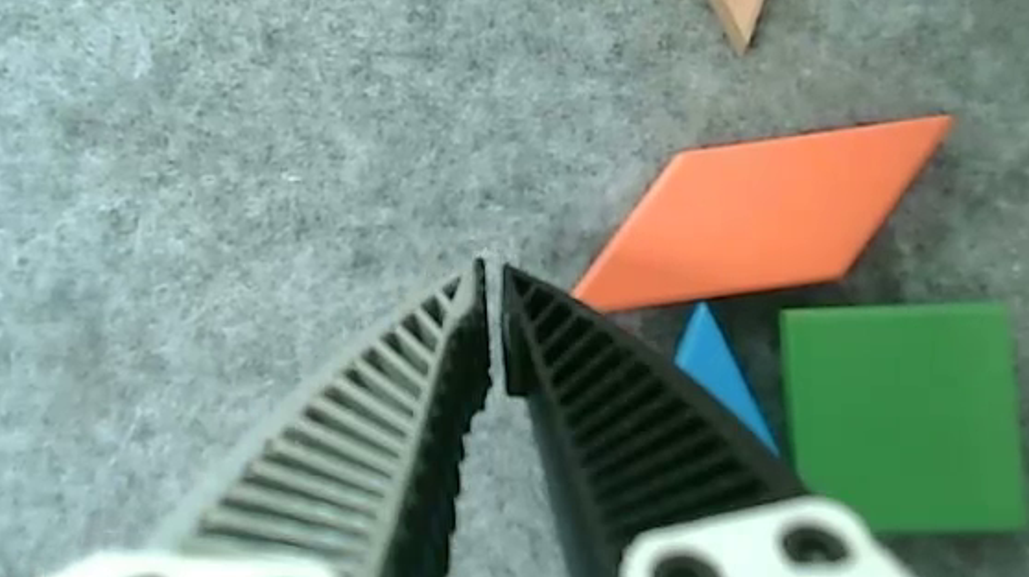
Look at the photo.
Depth estimate for the small blue triangle, please.
Answer: Maybe 5.3in.
Estimate how far from the lens the orange parallelogram is.
Answer: The camera is 5.4in from the orange parallelogram.
gripper aperture needed for the green square?
Answer: My estimate is 1.4in.
What is the Euclidean distance between the green square located at (902,410) and the orange parallelogram located at (768,214)?
Answer: Close to 1.5in.
How far does the camera sit from the green square?
Answer: I'd estimate 5.3in.
